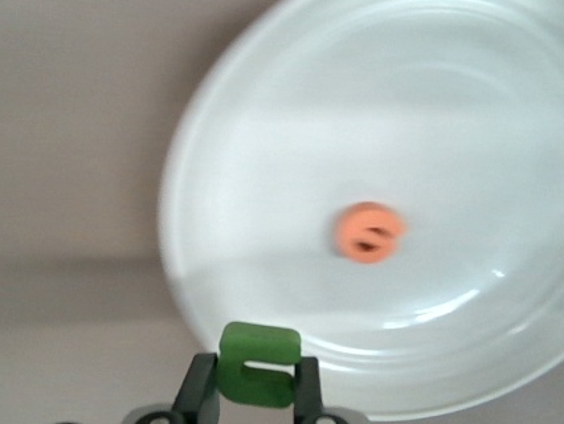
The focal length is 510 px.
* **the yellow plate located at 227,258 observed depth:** can't see any yellow plate
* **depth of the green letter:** 5.9in
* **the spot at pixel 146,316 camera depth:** 9.1in
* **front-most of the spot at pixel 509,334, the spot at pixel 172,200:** the spot at pixel 172,200
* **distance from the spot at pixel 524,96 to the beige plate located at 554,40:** 0.9in
